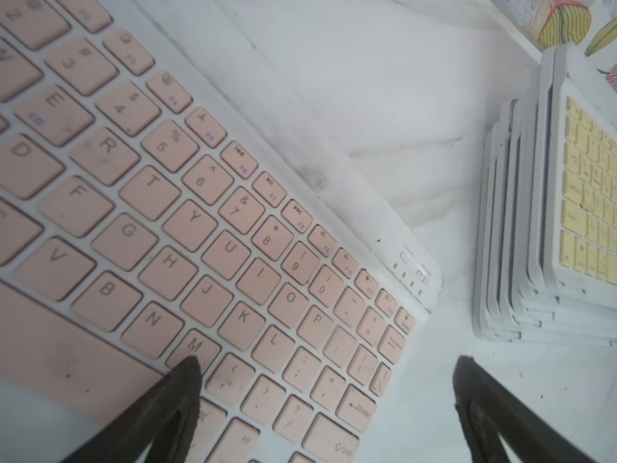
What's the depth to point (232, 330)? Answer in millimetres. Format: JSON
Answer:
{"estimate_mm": 107}
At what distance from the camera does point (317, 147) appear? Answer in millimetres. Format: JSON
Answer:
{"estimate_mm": 126}
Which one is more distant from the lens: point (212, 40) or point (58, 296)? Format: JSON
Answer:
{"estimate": "point (212, 40)"}
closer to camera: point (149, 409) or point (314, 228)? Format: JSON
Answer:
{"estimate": "point (149, 409)"}
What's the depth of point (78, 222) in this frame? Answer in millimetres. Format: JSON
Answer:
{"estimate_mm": 88}
